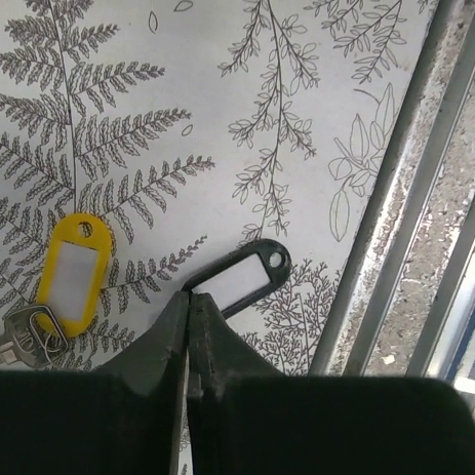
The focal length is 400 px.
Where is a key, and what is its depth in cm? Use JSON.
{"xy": [17, 339], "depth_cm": 15.0}
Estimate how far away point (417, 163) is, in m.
0.162
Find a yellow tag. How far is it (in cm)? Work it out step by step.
Pixel: (73, 273)
Edges: (61, 323), (88, 214)
Size in pixels = sqrt((88 - 61)**2 + (323 - 214)**2) = 112 px
Physical size ~ 4.3 cm
Depth = focal length * physical size / size in pixels = 400 * 4.3 / 112 = 15.4 cm
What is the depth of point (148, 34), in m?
0.140
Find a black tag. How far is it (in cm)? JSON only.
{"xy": [240, 276], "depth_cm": 16.0}
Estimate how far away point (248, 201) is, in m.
0.156
